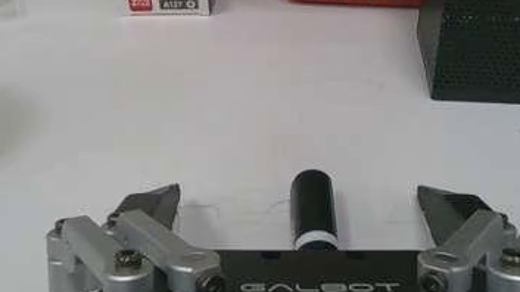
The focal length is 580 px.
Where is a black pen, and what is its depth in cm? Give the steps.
Pixel: (313, 211)
Opposite edges: (290, 209), (333, 209)
Apparent size = 333 - 290 = 43 px
Real size ≈ 1.5 cm
Depth = focal length · real size / apparent size = 580 · 1.5 / 43 = 20.2 cm
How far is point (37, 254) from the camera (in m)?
0.205
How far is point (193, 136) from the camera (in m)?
0.262
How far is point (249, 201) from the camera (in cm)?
22.6
